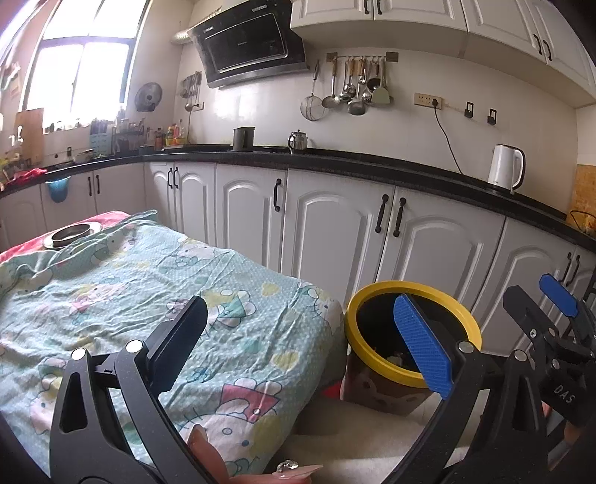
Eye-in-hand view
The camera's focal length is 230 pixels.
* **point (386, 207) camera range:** 0.693 meters
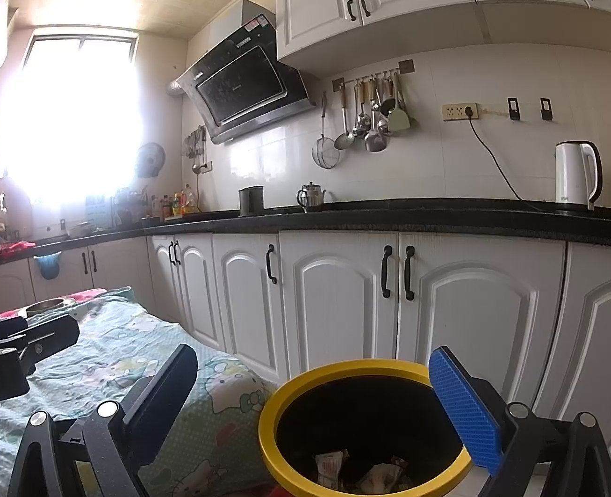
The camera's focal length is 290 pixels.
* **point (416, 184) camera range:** 1.143 meters
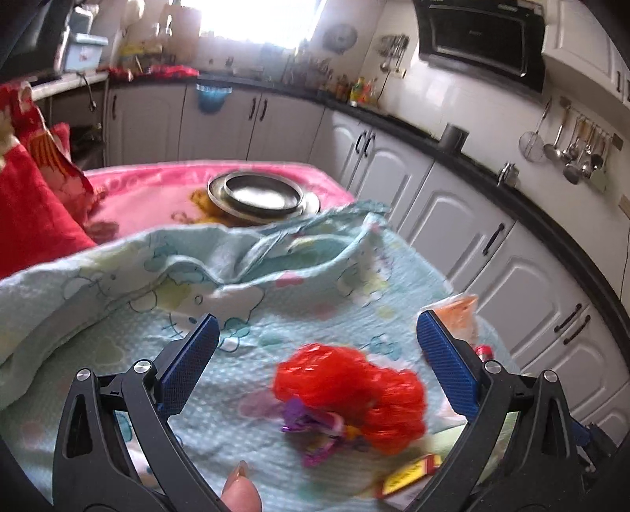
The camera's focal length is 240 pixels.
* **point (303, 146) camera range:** 1.435 meters
